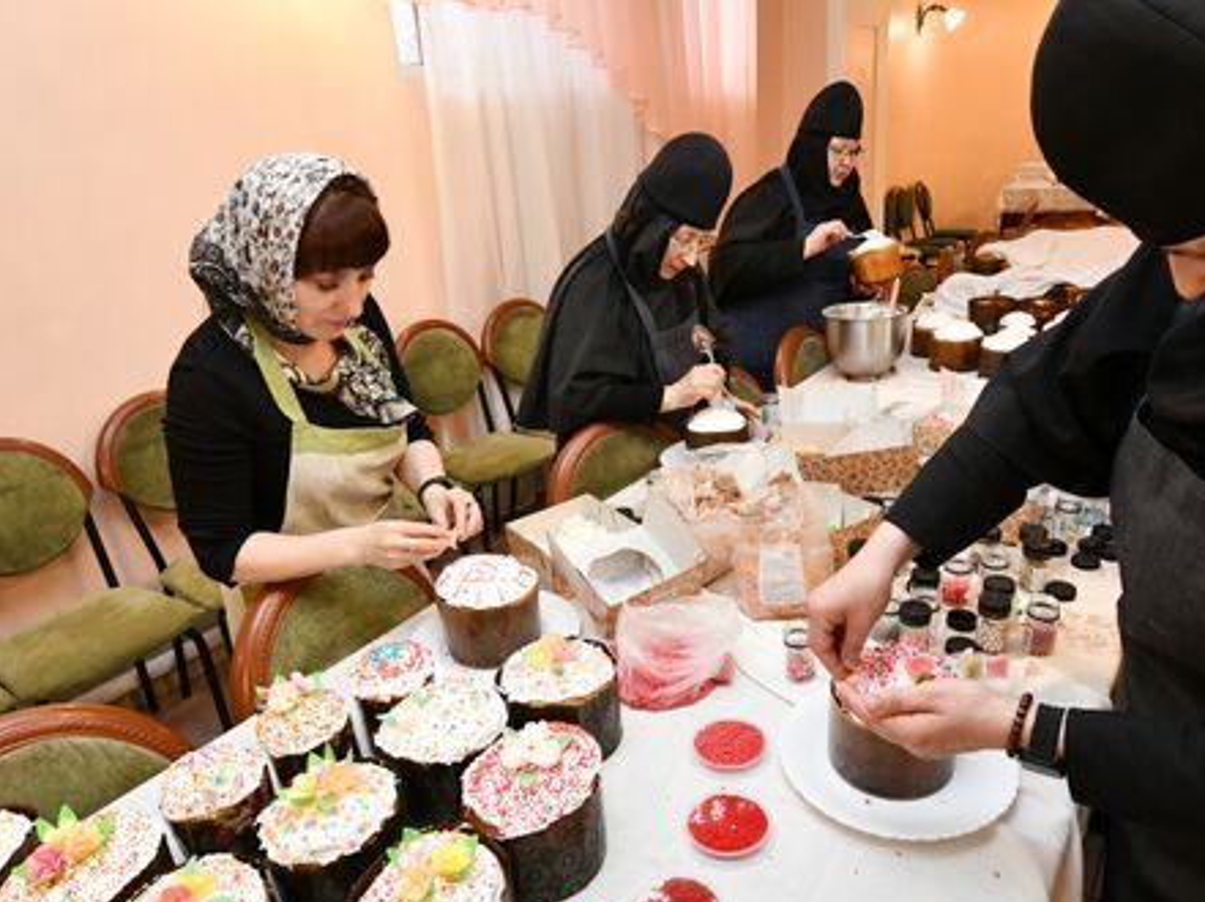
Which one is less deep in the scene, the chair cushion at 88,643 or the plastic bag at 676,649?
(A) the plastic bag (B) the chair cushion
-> A
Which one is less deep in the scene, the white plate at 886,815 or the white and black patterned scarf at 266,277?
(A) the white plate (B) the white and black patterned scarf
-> A
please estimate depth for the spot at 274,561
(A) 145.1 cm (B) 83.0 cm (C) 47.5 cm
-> A
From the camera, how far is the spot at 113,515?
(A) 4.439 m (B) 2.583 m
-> B
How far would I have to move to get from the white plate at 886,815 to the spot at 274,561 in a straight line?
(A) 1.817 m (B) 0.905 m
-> B
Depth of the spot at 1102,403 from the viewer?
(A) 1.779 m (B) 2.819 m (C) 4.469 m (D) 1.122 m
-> D
